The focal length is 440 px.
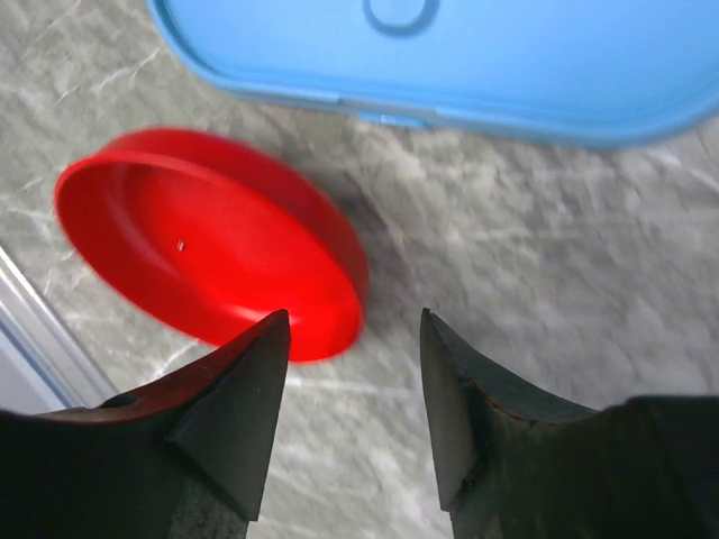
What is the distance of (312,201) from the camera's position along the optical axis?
0.418 feet

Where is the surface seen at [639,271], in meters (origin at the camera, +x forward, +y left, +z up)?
(0.138, -0.085, -0.001)

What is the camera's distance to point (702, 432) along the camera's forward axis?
0.032 m

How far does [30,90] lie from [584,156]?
0.796 ft

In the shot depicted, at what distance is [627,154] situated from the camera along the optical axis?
12.6 centimetres

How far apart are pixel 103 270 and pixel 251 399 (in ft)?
0.353

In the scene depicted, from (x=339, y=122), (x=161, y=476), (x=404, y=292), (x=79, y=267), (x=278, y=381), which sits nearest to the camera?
(x=161, y=476)

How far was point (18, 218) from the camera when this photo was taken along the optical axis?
0.848 feet

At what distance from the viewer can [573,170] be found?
13.3 centimetres

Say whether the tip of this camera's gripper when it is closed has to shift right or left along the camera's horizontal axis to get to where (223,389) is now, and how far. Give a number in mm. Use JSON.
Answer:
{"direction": "left", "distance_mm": 23}

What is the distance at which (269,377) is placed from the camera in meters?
0.121

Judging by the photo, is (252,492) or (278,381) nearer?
(252,492)

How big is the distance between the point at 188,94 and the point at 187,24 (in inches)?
1.09

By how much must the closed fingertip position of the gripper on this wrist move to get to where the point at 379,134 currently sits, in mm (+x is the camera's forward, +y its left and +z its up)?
(2, -9, 64)

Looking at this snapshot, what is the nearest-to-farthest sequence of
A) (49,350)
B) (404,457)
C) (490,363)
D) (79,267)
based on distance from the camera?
(490,363)
(404,457)
(79,267)
(49,350)

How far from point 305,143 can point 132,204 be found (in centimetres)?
7.0

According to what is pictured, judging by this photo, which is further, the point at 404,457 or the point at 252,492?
the point at 404,457

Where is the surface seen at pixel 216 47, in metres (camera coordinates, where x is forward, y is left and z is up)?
(0.153, 0.053, 0.077)

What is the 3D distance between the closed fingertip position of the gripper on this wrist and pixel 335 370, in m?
0.068

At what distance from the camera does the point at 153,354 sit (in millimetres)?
263

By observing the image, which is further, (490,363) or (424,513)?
(424,513)

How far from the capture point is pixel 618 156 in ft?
0.416

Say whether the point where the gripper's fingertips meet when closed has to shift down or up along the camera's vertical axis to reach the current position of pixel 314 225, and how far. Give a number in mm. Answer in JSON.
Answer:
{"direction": "up", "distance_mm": 30}

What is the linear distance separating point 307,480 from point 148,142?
0.212 meters

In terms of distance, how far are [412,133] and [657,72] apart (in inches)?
2.71

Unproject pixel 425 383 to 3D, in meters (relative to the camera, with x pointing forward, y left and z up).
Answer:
(0.129, -0.017, -0.034)

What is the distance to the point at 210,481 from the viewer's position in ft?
0.259
